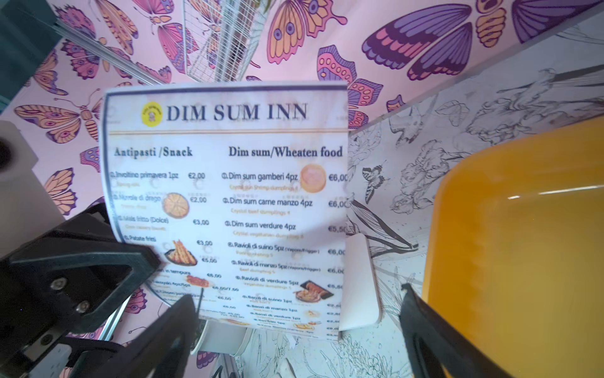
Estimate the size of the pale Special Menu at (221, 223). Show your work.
Real span ≈ 14.8 cm
Edge pixels: (219, 320), (225, 83)
Span in pixels = sqrt((225 - 219)^2 + (320 - 83)^2) = 237 px
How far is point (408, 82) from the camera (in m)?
0.45
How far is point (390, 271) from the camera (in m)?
0.34
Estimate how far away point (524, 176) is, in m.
0.21
